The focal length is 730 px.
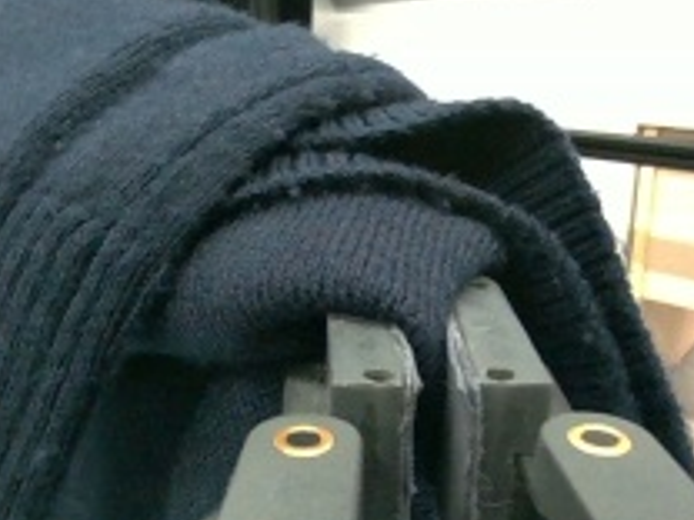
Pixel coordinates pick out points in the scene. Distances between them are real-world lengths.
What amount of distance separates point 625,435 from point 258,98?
0.213 ft

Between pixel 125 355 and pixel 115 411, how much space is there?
1.4 cm

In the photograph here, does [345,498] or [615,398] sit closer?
[345,498]

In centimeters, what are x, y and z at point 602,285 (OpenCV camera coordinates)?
(4.5, 0.4, 12.9)

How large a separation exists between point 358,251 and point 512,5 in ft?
5.912

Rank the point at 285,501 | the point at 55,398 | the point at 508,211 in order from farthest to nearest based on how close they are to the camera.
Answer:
the point at 508,211 > the point at 55,398 > the point at 285,501

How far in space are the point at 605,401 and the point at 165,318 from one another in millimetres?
75

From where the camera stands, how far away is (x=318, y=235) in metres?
0.096

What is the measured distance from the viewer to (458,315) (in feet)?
0.313

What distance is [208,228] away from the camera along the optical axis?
96 millimetres

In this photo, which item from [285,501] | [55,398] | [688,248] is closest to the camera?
[285,501]

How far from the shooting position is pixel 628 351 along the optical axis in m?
0.127

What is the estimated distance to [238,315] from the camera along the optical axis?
0.093m

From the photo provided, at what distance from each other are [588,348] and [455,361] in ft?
0.139

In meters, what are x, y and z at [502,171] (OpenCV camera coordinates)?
(0.028, -0.016, 0.132)

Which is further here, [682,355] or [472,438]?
[682,355]

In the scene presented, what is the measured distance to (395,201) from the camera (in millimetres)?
106

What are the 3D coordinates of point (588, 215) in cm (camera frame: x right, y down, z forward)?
(4.3, -0.8, 12.9)

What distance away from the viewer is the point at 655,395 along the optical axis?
0.126 metres

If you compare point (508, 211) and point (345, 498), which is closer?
point (345, 498)

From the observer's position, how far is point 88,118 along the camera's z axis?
0.334 ft

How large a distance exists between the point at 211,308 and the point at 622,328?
0.244 ft

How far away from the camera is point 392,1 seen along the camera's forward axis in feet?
6.272
